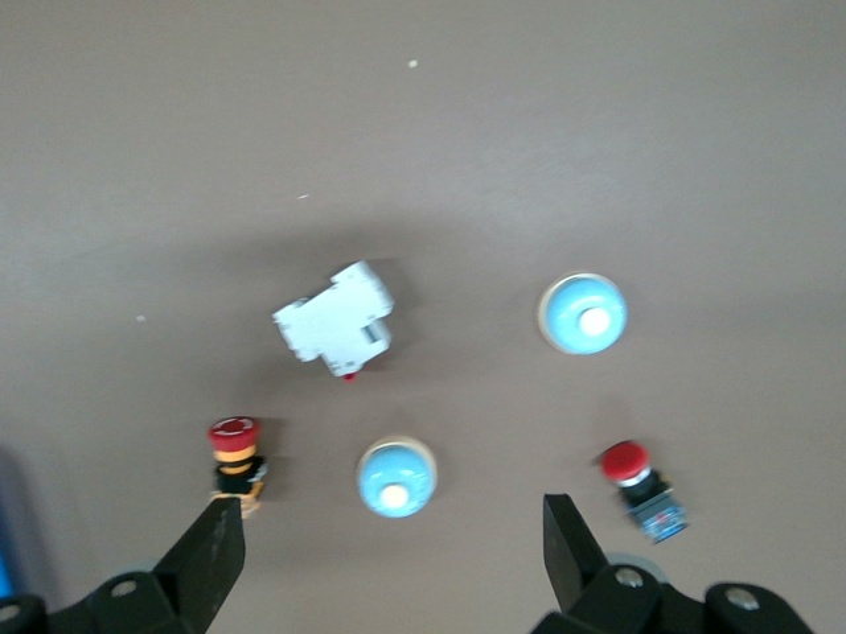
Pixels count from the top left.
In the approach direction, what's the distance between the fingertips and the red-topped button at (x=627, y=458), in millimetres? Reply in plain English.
Moving straight along its axis, the tool tip reaches the level of the red-topped button at (x=627, y=458) after 235 mm.
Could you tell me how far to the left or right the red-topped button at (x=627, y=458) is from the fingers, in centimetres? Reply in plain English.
Lining my fingers up with the red-topped button at (x=627, y=458) takes a sideways move of 17.4 cm right.
